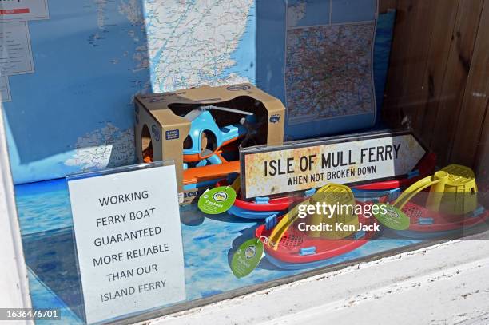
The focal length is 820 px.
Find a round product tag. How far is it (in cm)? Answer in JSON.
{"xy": [247, 257], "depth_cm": 131.5}
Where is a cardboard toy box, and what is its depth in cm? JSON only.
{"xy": [205, 130], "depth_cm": 160.9}
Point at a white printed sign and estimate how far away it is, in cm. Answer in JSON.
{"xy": [328, 163], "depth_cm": 148.0}
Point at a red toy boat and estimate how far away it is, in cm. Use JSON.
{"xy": [308, 245], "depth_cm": 136.1}
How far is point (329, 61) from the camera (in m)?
1.771
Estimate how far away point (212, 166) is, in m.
1.588
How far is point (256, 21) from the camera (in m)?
1.675
